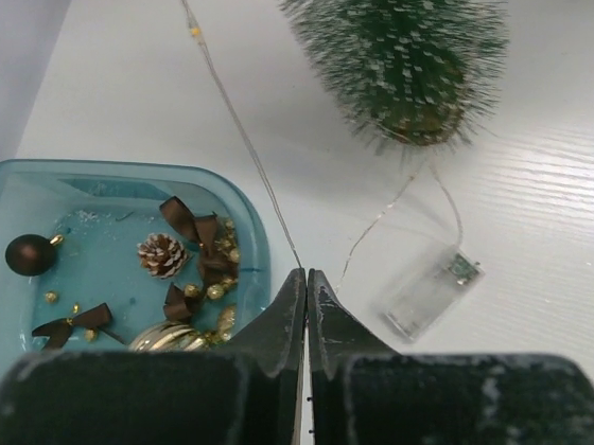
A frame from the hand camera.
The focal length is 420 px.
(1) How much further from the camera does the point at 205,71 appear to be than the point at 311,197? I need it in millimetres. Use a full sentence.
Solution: The range offset of the point at 205,71 beyond the point at 311,197 is 78 millimeters.
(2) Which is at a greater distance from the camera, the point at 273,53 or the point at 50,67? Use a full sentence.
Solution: In terms of distance to the camera, between the point at 273,53 and the point at 50,67 the larger belongs to the point at 50,67.
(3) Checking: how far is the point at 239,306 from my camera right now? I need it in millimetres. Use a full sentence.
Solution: The point at 239,306 lies at roughly 303 millimeters from the camera.
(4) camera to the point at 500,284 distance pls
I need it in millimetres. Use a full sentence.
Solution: The distance from the camera to the point at 500,284 is 309 millimeters.
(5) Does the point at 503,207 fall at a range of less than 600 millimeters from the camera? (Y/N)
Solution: Y
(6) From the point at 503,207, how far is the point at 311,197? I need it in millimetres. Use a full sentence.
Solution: In the real scene, the point at 503,207 and the point at 311,197 are separated by 162 millimeters, point to point.
